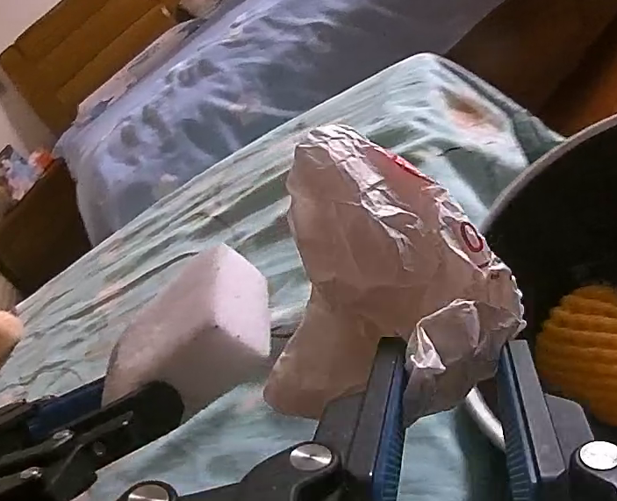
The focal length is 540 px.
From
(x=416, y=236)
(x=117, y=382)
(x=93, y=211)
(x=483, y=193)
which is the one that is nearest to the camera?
(x=416, y=236)

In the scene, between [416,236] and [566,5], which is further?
[566,5]

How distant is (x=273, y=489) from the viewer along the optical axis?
0.248 ft

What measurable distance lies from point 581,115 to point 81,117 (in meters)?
1.894

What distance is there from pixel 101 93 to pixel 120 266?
1.830 meters

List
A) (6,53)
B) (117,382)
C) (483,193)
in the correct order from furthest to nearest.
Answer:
1. (6,53)
2. (483,193)
3. (117,382)

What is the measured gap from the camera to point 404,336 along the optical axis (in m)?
0.121

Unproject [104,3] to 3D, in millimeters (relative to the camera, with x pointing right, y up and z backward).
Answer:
(-1019, 1098, -2236)

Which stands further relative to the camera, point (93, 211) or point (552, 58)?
point (552, 58)

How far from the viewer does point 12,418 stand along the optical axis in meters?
0.207

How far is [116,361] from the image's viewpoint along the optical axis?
21.5 cm

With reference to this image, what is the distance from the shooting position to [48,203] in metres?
2.089

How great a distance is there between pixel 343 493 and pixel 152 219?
20.00 inches

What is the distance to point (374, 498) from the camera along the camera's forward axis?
0.075m

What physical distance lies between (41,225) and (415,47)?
1.856m

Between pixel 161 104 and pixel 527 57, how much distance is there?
0.677 metres

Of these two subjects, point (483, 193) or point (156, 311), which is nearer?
point (156, 311)

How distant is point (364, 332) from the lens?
12.7 centimetres

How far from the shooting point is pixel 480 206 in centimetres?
29.5

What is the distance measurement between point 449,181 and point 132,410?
0.199m

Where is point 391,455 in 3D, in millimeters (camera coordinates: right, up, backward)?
(12, -34, -85)

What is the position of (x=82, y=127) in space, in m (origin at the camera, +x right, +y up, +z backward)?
(-0.932, 0.462, -2.014)

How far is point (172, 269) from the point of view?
0.423 m
